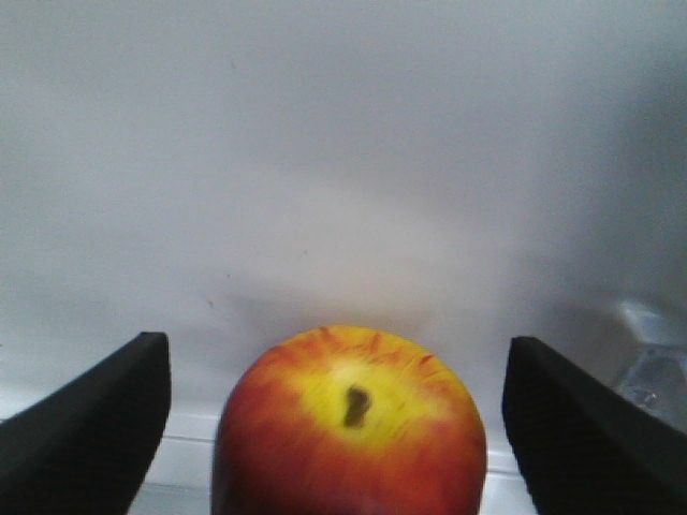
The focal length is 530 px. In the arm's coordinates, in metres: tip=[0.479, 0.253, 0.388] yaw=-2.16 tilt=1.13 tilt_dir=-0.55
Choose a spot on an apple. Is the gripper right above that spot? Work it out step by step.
Apple: at (349, 429)
Where the gripper would land: (346, 401)
Gap right in the picture: about 0.001 m
Gap up in the picture: about -0.009 m
Picture right, in the arm's axes = (cos(yaw), sin(yaw)) = (cos(-2.16), sin(-2.16)) = (-0.556, -0.831)
Picture up, in the arm's axes = (-sin(yaw), cos(yaw)) = (0.831, -0.556)
Move = gap right * picture right + gap up * picture up = 0.001 * (-0.556, -0.831) + (-0.009) * (0.831, -0.556) = (-0.008, 0.004) m
Target = tip + move = (0.479, 0.253) + (-0.008, 0.004) = (0.471, 0.257) m
Distance to move = sqrt((-0.008)^2 + 0.004^2) = 0.009 m
Lined up (within 0.02 m)? 0.009 < 0.02, so yes
